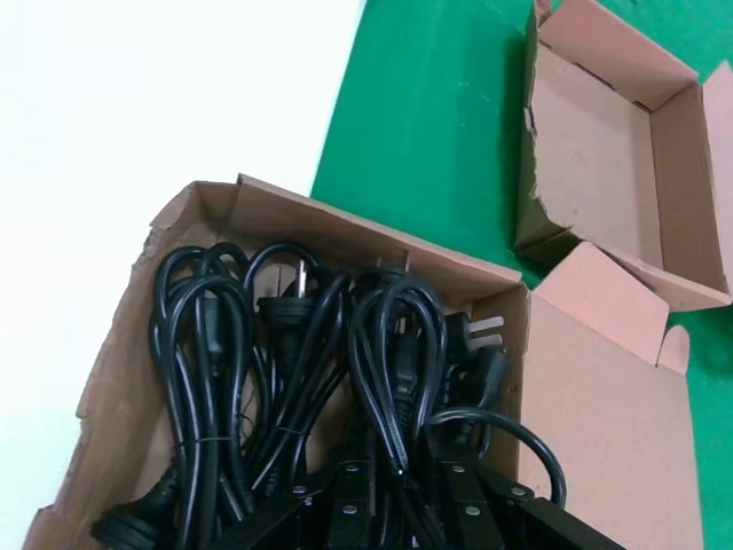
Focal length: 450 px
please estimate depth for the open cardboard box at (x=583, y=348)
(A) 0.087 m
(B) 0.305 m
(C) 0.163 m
B
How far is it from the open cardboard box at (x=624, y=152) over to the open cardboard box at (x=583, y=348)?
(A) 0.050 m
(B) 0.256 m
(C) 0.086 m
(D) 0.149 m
B
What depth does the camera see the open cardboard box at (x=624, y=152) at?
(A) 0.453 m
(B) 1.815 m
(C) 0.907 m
A
